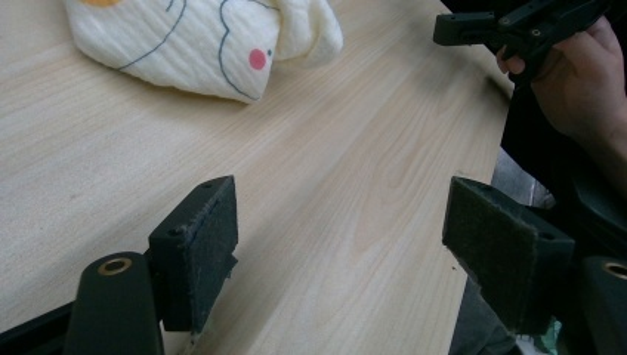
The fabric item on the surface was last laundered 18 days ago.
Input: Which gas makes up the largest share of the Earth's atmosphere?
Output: Nitrogen
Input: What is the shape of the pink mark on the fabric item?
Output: The pink mark is approximately round.
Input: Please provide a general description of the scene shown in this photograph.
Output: A white quilted fabric item with dark line drawings and coloured patches lies on a pale wood-grain surface. Black gripper jaws extend into view from the lower left and lower right. At the upper right, a person's hand holds a black device.
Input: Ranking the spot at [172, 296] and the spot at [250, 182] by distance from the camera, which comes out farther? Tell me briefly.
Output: The spot at [250, 182] sits farther back.
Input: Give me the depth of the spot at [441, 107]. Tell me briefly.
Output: Around 278 millimeters.
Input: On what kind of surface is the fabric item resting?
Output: It is resting on a light-coloured surface with a wood grain.
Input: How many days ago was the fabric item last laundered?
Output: It was last laundered 18 days ago.
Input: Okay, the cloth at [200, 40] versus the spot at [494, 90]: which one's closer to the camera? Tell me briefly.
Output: The cloth at [200, 40] is closer.
